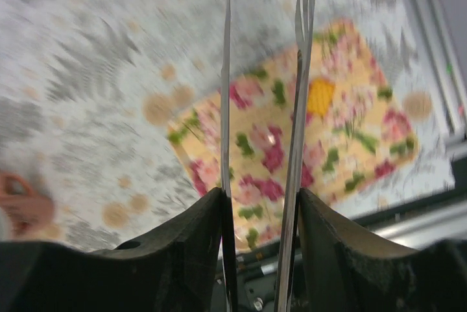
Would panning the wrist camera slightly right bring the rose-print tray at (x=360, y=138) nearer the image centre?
Yes
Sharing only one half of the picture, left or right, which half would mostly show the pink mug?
Left
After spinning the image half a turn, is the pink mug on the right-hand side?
Yes
